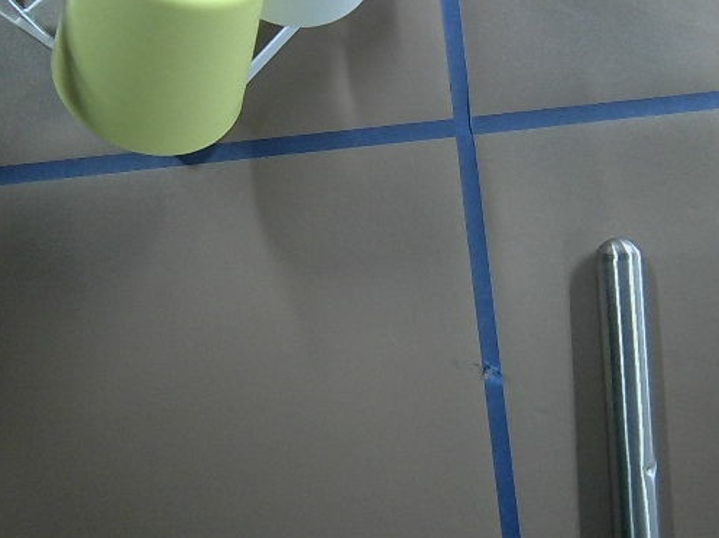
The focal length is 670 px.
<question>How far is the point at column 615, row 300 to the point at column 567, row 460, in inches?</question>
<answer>3.6 in</answer>
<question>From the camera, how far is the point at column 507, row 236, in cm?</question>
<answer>36.1 cm</answer>
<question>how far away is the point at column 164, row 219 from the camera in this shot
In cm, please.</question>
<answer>36.2 cm</answer>
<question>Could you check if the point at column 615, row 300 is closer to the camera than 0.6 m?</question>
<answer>Yes</answer>
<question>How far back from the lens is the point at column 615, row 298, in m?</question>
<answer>0.346 m</answer>
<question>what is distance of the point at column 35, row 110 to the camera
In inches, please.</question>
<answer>14.3 in</answer>
